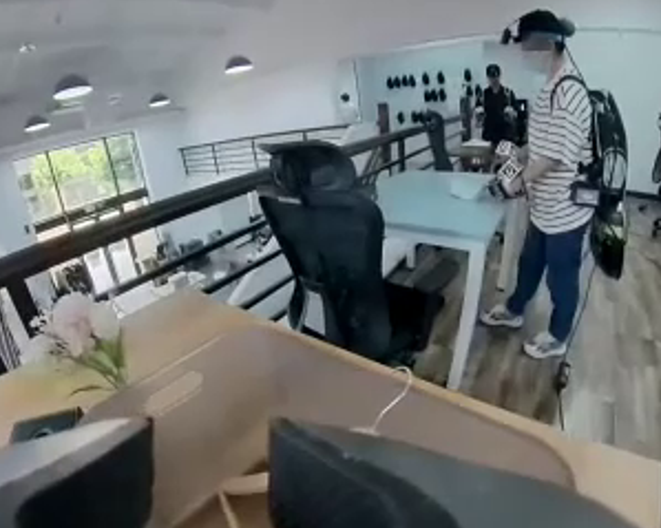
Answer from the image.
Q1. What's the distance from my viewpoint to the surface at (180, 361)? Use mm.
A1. 337 millimetres

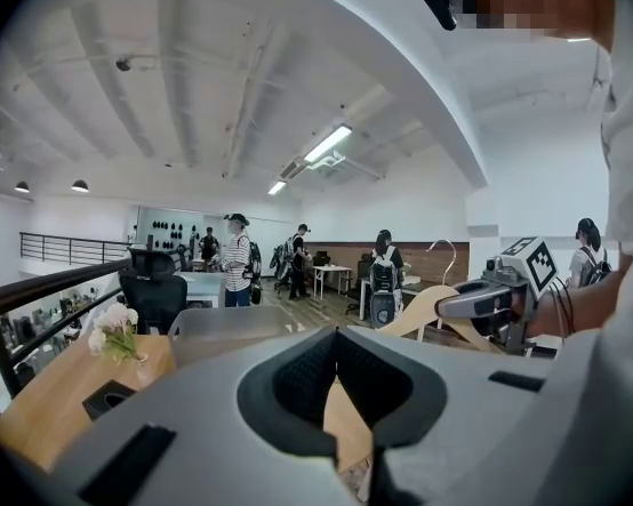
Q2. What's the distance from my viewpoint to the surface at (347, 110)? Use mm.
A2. 2160 millimetres

